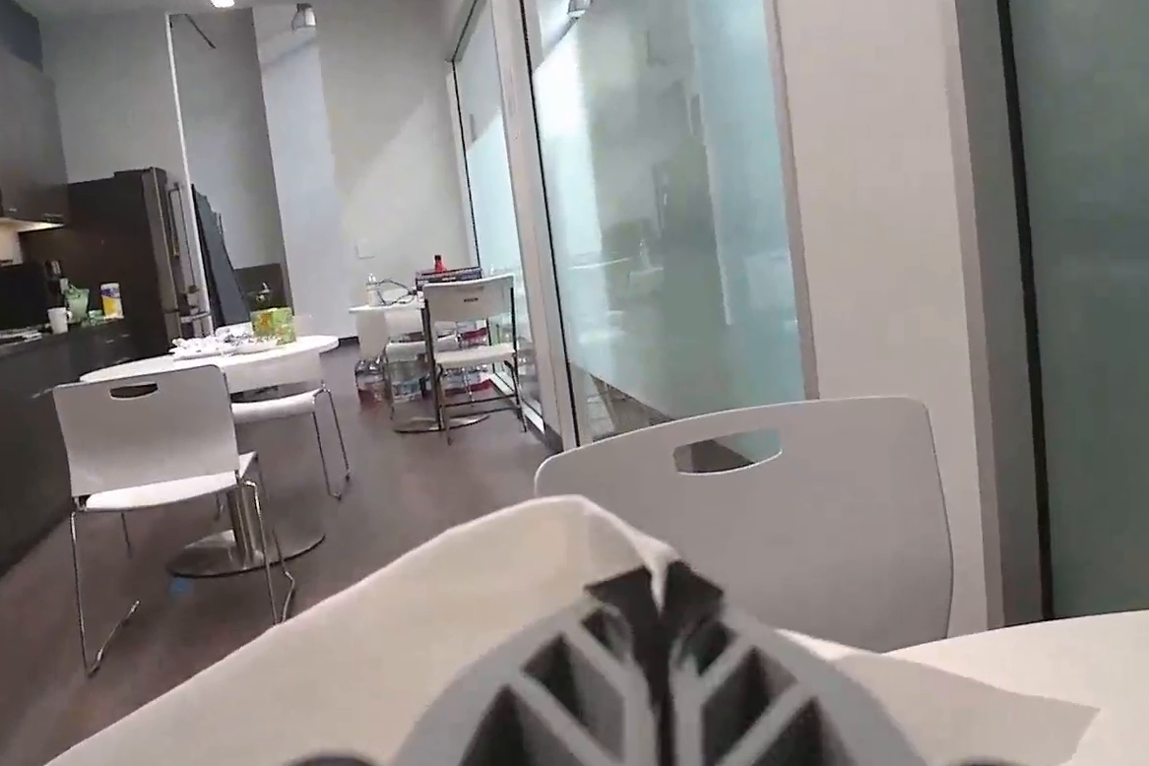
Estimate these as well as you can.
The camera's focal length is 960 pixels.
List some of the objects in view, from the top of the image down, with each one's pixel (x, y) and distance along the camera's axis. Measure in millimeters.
- black refrigerator: [124, 228]; 5427 mm
- white chair: [489, 302]; 5139 mm
- white chair: [375, 327]; 5823 mm
- white chair: [303, 384]; 4343 mm
- white chair: [159, 440]; 2583 mm
- white chair: [820, 518]; 1059 mm
- white round table: [292, 528]; 3822 mm

